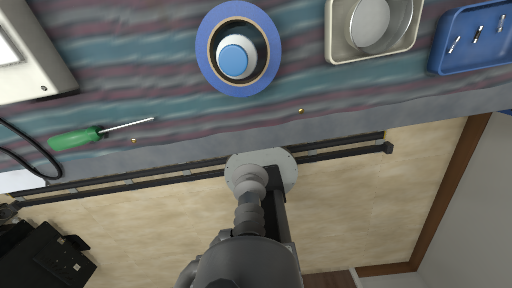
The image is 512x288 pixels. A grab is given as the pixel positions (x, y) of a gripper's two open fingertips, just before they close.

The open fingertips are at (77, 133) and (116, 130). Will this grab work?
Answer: No

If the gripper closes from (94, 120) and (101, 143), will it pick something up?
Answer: Yes

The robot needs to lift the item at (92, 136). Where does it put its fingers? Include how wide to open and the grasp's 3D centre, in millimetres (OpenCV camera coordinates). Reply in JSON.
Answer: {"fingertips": [[81, 114], [110, 148]], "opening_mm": 68, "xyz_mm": [-272, -20, 309]}

